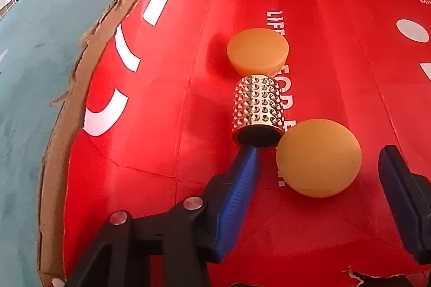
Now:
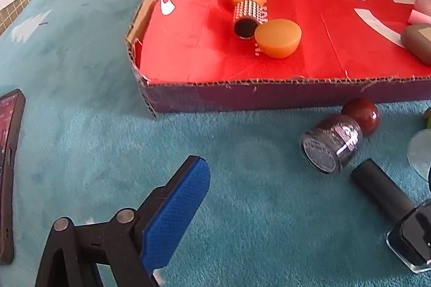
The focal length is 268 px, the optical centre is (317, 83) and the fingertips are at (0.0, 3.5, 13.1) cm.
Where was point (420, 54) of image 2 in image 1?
out of view
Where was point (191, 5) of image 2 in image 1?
[157, 86]
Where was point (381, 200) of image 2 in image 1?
out of view
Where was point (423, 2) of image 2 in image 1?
out of view
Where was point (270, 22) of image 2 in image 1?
[299, 127]
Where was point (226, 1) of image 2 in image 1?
[220, 59]
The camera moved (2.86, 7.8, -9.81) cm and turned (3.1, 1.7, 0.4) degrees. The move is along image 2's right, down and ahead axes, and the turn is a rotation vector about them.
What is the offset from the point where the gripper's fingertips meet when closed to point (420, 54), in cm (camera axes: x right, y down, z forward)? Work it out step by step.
Same point in image 1: out of view, so can't triangulate
Estimated depth ≈ 23.7 cm
Right of the camera ≈ 9.6 cm
Down from the camera ≈ -2.7 cm
From the fingertips = (right, down, depth) - fingertips = (9.6, -2.7, 23.7) - (0.0, 3.5, 13.1) = (9.6, -6.2, 10.6) cm
If I closed now, would that point be between the fingertips? no
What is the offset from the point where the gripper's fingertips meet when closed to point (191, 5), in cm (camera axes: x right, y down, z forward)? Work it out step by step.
Same point in image 1: (157, 86)
Lens distortion: too large to triangulate
Estimated depth ≈ 21.4 cm
Right of the camera ≈ -11.3 cm
Down from the camera ≈ -7.0 cm
From the fingertips = (right, down, depth) - fingertips = (-11.3, -7.0, 21.4) - (0.0, 3.5, 13.1) = (-11.3, -10.5, 8.3) cm
If I closed now, would that point be between the fingertips? no
